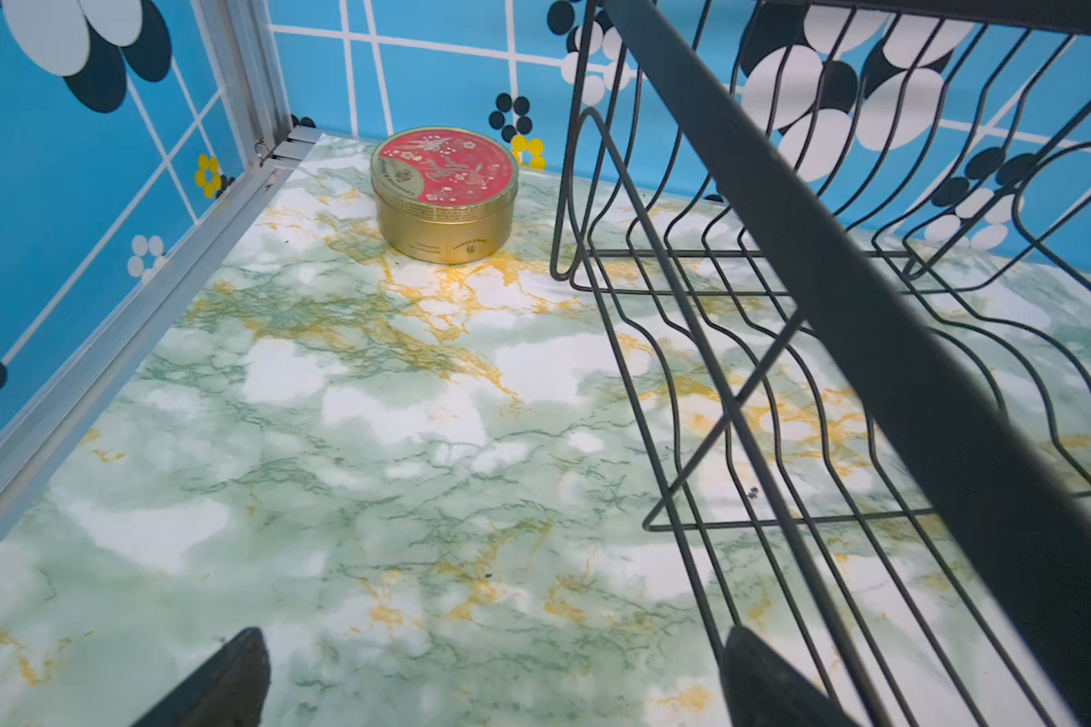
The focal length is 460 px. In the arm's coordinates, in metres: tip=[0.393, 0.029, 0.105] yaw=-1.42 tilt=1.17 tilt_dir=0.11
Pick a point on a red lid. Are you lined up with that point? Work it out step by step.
Red lid: pixel (444, 191)
Where the gripper would land, going straight down: (465, 719)
Gap right in the image ~ -0.020 m
Gap up in the image ~ 0.253 m
Image right, in the arm's axes = (cos(yaw), sin(yaw)) = (cos(-1.42), sin(-1.42)) = (0.150, -0.989)
Image up, in the arm's axes = (-sin(yaw), cos(yaw)) = (0.989, 0.150)
Move = gap right * image right + gap up * image up = -0.020 * (0.150, -0.989) + 0.253 * (0.989, 0.150) = (0.247, 0.058) m
Goal = tip + move = (0.393, 0.029) + (0.247, 0.058) = (0.640, 0.087) m
Length of the move = sqrt(0.247**2 + 0.058**2) = 0.254 m
Lined up (within 0.02 m)? 0.254 >= 0.02, so no
